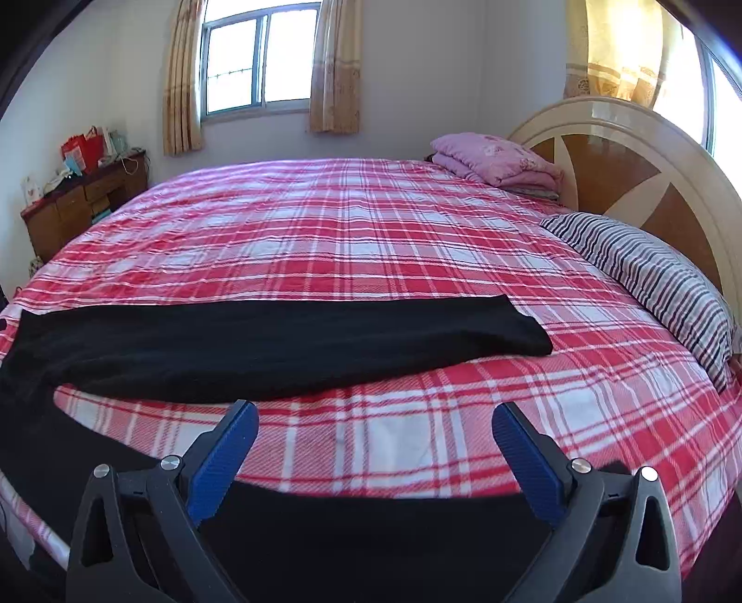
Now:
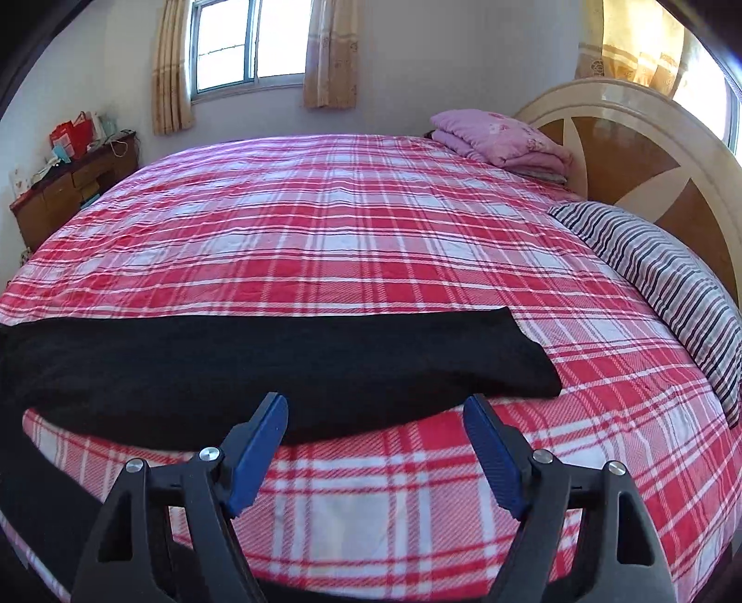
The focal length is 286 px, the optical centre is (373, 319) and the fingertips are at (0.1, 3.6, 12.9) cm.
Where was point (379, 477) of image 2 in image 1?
[419, 403]
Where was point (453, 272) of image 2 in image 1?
[459, 272]
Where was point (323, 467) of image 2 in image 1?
[374, 400]
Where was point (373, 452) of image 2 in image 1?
[413, 387]
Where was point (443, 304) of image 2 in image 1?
[453, 294]
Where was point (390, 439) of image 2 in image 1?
[424, 379]
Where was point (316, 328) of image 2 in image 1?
[354, 308]
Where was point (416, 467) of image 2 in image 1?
[446, 396]
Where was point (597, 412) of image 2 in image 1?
[585, 365]
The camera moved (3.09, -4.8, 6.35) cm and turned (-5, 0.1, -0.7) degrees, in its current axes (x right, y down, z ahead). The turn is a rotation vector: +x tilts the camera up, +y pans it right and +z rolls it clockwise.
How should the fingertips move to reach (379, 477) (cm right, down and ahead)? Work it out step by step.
In image 1: (419, 403)
Lens distortion: too large to triangulate
Estimated depth ≈ 15.2 cm
Right of the camera ≈ 0.3 cm
Down from the camera ≈ 9.4 cm
From the fingertips = (right, down, depth) − fingertips = (0.3, 9.4, 15.2) − (0.1, 3.6, 12.9) = (0.2, 5.8, 2.3) cm
Between the fingers? no
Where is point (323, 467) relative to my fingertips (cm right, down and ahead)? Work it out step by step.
In image 1: (374, 400)
Lens distortion: too large to triangulate
Estimated depth ≈ 15.8 cm
Right of the camera ≈ -3.1 cm
Down from the camera ≈ 9.2 cm
From the fingertips = (right, down, depth) − fingertips = (-3.1, 9.2, 15.8) − (0.1, 3.6, 12.9) = (-3.2, 5.6, 2.9) cm
Between the fingers? no
